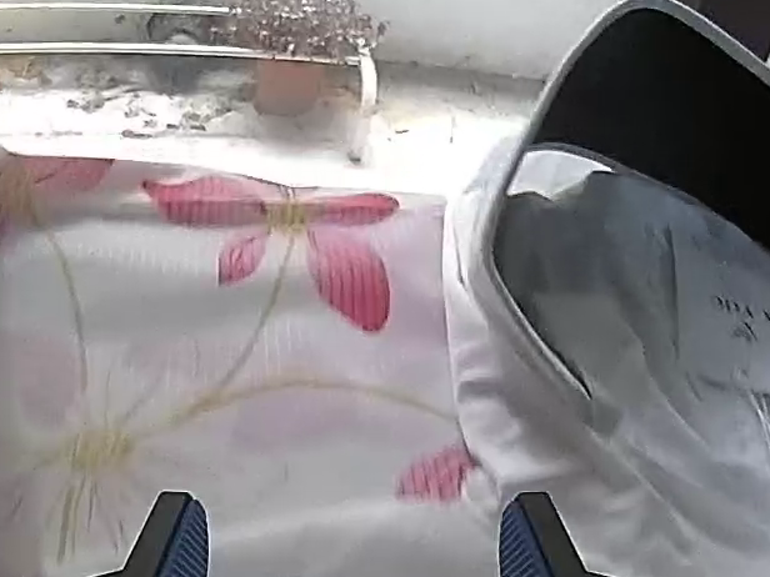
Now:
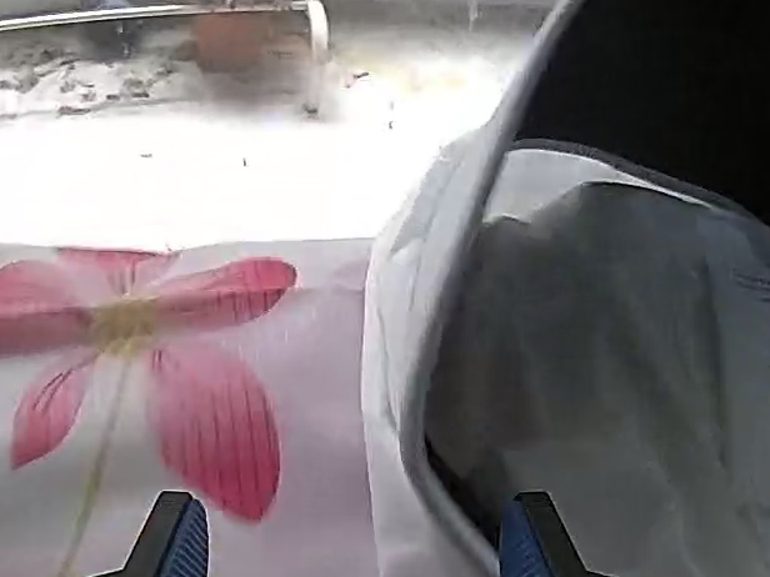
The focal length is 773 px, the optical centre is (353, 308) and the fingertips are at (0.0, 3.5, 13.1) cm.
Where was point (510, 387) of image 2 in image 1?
[538, 283]
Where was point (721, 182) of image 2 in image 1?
[684, 183]
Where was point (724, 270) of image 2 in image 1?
[683, 235]
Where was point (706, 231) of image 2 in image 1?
[672, 210]
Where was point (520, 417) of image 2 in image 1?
[546, 292]
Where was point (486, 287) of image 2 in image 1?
[518, 229]
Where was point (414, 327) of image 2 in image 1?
[478, 235]
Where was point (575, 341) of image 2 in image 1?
[580, 265]
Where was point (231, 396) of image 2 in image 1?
[361, 262]
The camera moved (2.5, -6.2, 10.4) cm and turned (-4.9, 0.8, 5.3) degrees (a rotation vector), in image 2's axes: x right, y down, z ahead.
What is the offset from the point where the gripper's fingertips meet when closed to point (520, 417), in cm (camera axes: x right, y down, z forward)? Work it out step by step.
Same point in image 1: (546, 292)
Lens distortion: small
Corrected for the turn = (546, 292) rotated by (4.9, -0.8, -5.3) degrees = (530, 208)
Parallax in y = 208 - 417 = -209 px
Pixels from centre = 208 - 308 = -100 px
Depth = (focal length * move down - pixels from centre * move ahead) / parallax = (773 * (-6.2) - (-100) * 10.4) / (-209) = (-4792.6 - (-1040)) / (-209) = -3752.6 / (-209) = 18.0 cm
Right of the camera ≈ 4.0 cm
Down from the camera ≈ 2.6 cm
Offset = (right, down, depth) - fingertips = (4.0, 2.6, 18.0) - (0.0, 3.5, 13.1) = (4.0, -0.9, 4.9) cm
Between the fingers? no
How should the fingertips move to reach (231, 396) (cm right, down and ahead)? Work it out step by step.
Same point in image 1: (361, 262)
Lens distortion: small
Corrected for the turn = (361, 262) rotated by (4.9, -0.8, -5.3) degrees = (343, 195)
Parallax in y = 195 - 396 = -201 px
Pixels from centre = 195 - 308 = -113 px
Depth = (focal length * move down - pixels from centre * move ahead) / parallax = (773 * (-6.2) - (-113) * 10.4) / (-201) = (-4792.6 - (-1175.2)) / (-201) = -3617.4 / (-201) = 18.0 cm
Right of the camera = (x - centre x) * depth / focal length = (231 - 353) * 18.0 / 773 = -2.8 cm
Down from the camera = (y - centre y) * depth / focal length = (396 - 308) * 18.0 / 773 = 2.0 cm
Offset = (right, down, depth) - fingertips = (-2.8, 2.0, 18.0) - (0.0, 3.5, 13.1) = (-2.8, -1.5, 4.9) cm
Between the fingers? no
